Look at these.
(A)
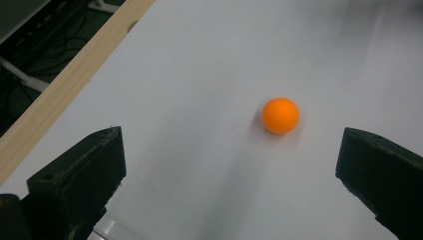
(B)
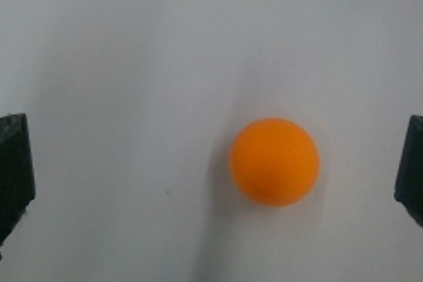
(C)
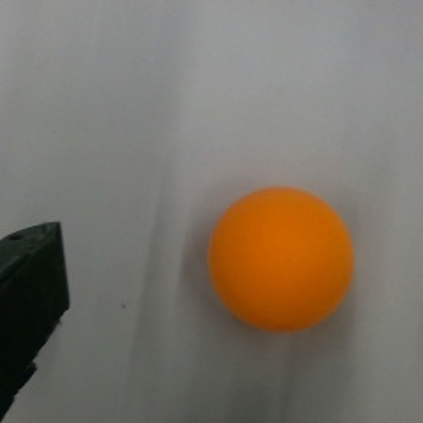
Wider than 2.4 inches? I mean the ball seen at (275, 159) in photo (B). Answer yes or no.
No.
